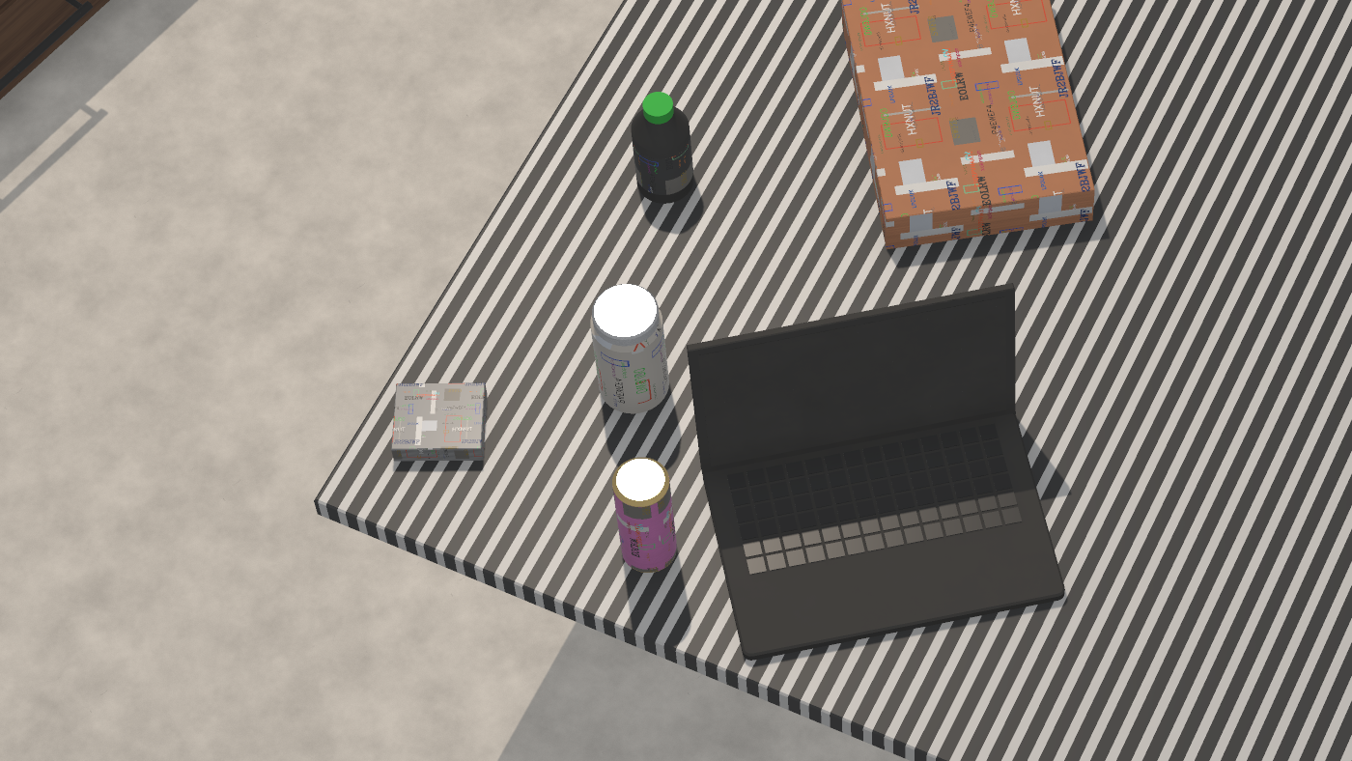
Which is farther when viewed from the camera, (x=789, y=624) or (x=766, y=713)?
(x=766, y=713)

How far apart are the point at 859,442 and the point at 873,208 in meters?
0.283

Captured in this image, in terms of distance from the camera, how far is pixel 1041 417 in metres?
3.527

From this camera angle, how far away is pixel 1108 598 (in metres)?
3.419

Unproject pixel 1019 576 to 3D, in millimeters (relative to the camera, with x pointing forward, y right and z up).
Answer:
(3423, 322, -184)

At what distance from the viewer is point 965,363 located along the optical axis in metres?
3.443

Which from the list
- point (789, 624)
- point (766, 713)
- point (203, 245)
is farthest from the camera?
point (203, 245)

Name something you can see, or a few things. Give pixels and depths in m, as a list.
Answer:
- bottle (661, 150): 3.607 m
- laptop (871, 472): 3.490 m

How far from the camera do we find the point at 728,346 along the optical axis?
336.0 cm

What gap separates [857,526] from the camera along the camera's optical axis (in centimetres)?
345.9

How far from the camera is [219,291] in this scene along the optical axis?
4.391 m

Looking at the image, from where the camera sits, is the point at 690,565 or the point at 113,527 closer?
the point at 690,565

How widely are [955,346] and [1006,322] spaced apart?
0.054 m

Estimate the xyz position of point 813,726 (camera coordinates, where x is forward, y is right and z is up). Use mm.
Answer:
(4040, 152, -384)

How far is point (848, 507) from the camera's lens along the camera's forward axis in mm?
3471

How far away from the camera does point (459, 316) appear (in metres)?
3.626

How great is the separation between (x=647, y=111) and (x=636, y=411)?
298 millimetres

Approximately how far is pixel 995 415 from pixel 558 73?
1191mm
